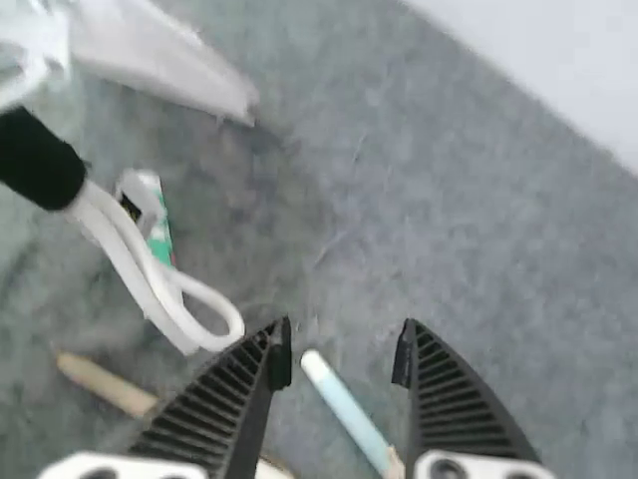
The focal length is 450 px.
<question>how far is the pale blue-tipped stick at [339, 404] from the spot at [370, 249] in real life
[mm]</question>
<answer>92 mm</answer>
<question>How far away does the spot at [370, 249] sit from the point where this was shot in mm?</question>
<answer>277 mm</answer>
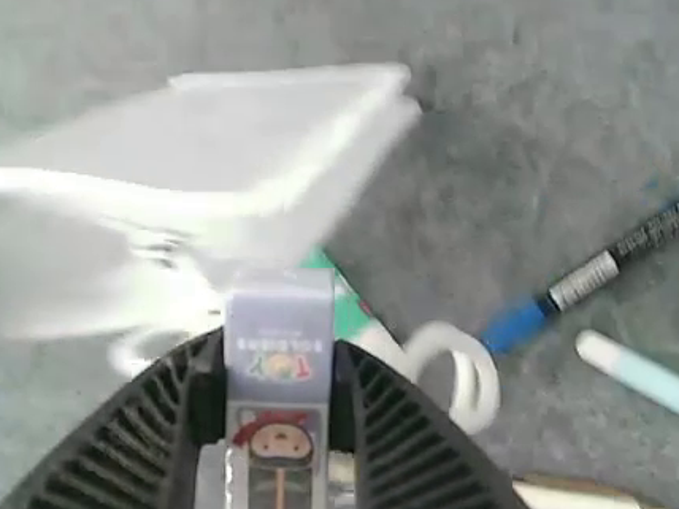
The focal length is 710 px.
<question>how far is the small rectangular eraser at [275, 409] from the spot at [19, 390] in real life
[mm]</question>
<answer>283 mm</answer>
<question>How far away does the spot at [365, 449] sit from the point where this was shot in mm?</question>
<answer>104 mm</answer>
